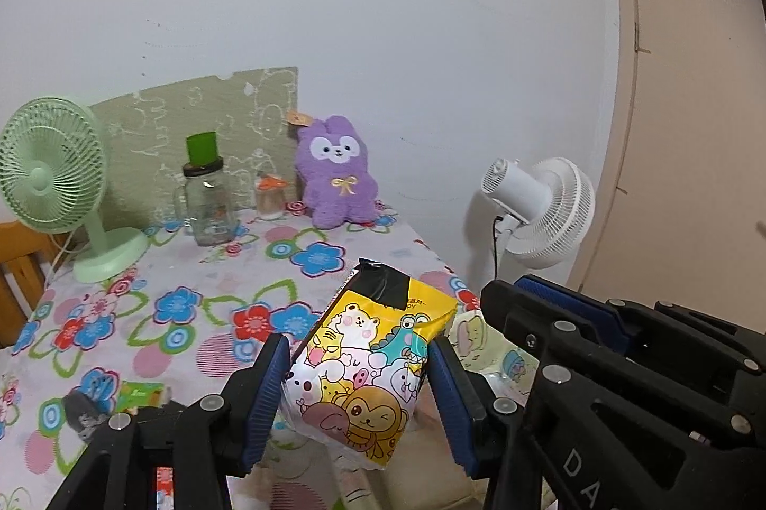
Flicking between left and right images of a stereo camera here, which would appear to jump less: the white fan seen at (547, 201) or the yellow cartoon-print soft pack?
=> The white fan.
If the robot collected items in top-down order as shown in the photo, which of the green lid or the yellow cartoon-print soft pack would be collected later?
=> The yellow cartoon-print soft pack.
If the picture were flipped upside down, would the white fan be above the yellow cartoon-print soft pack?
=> No.
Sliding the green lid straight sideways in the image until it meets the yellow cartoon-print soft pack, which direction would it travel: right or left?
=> Right.
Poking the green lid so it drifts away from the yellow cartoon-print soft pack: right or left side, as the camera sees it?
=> Right.
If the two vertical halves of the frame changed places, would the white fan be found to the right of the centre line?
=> No.
